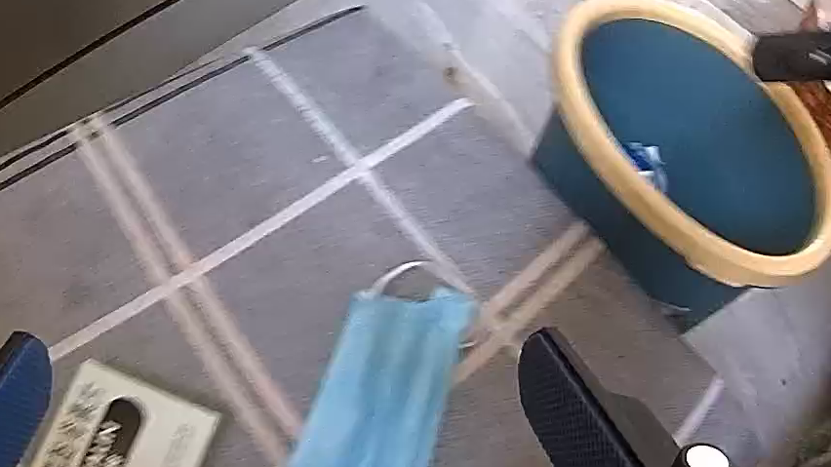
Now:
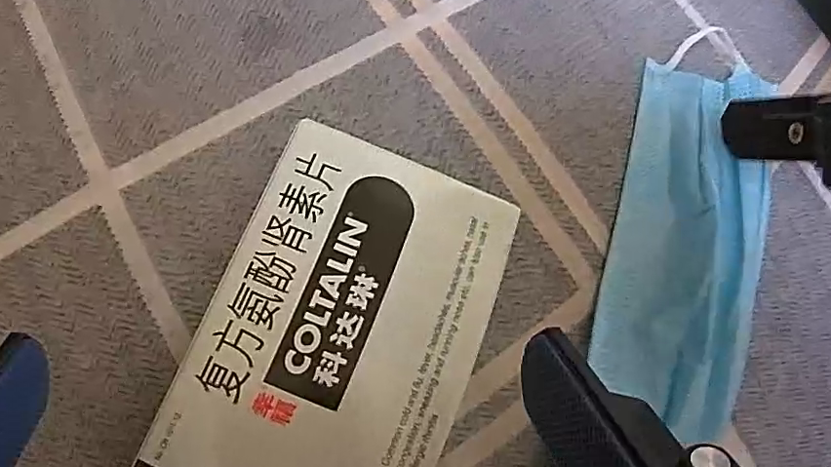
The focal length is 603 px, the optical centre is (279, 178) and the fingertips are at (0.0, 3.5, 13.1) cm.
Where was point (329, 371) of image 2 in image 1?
out of view
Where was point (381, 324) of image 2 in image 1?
out of view
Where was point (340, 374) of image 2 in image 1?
out of view
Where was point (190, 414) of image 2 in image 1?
out of view
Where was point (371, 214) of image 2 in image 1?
[122, 419]
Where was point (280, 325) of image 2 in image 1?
out of view
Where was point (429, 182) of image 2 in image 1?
[160, 401]
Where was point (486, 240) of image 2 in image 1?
[192, 438]
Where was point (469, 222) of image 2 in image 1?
[181, 427]
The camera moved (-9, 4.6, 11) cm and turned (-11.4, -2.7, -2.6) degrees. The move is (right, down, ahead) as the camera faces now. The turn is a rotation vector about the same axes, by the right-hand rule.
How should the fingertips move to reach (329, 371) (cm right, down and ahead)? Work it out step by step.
Match in image 1: out of view, so can't triangulate
Estimated depth ≈ 14.6 cm
Right of the camera ≈ 1.3 cm
Down from the camera ≈ 4.9 cm
Offset = (right, down, depth) - fingertips = (1.3, 4.9, 14.6) - (0.0, 3.5, 13.1) = (1.3, 1.4, 1.5) cm
If I closed now, would that point be between the fingertips? maybe
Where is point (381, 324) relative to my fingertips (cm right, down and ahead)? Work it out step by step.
Match in image 1: out of view, so can't triangulate
Estimated depth ≈ 15.1 cm
Right of the camera ≈ 2.7 cm
Down from the camera ≈ 3.8 cm
Offset = (right, down, depth) - fingertips = (2.7, 3.8, 15.1) - (0.0, 3.5, 13.1) = (2.7, 0.3, 2.0) cm
If I closed now, would that point be between the fingertips? no
